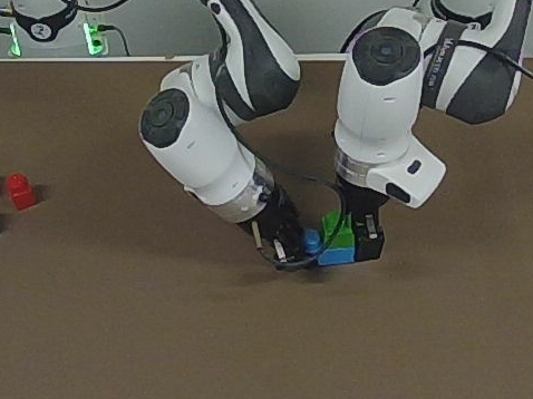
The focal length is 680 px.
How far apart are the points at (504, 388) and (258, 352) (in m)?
0.326
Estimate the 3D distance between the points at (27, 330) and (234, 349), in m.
0.283
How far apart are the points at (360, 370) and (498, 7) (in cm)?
48.4
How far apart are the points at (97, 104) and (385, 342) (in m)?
0.623
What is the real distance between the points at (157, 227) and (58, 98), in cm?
32.6
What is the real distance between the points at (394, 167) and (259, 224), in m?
0.195
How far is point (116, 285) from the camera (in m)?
0.972
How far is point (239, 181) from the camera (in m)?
0.810
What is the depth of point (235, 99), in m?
0.805
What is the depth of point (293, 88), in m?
0.812
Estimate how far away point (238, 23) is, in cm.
78.6
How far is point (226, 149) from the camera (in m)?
0.781
